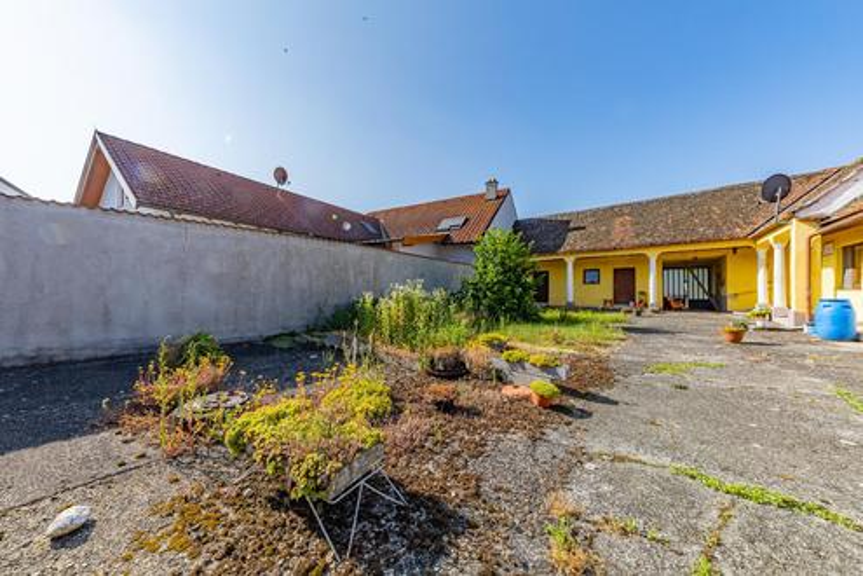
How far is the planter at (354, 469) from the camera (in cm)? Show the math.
Endpoints: (324, 494), (383, 449)
Physical span: about 37.1 cm
Span in the image = sqrt((383 - 324)^2 + (494 - 449)^2) = 74 px
Focal length: about 330 px
Depth = focal length * physical span / span in the image = 330 * 37.1 / 74 = 165.4 cm
